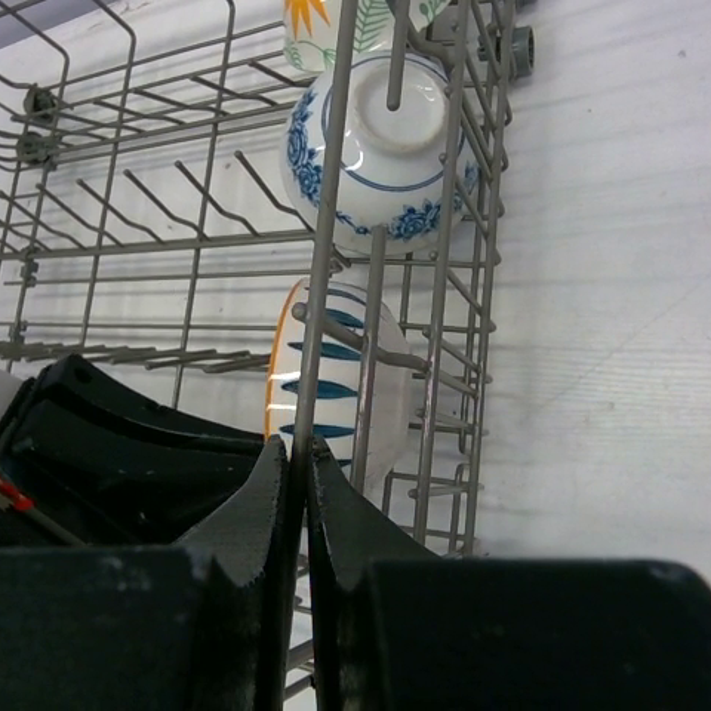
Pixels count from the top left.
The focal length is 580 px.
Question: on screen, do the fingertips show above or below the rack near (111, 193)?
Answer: Below

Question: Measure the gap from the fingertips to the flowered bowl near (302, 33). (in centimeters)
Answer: 29.7

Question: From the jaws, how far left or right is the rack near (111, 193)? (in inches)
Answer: left: 6.9

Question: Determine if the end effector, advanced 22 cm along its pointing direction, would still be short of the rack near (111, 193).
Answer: Yes

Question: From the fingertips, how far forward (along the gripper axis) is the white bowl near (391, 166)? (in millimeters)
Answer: 175

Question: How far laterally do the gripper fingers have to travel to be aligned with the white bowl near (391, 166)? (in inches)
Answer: right: 1.7

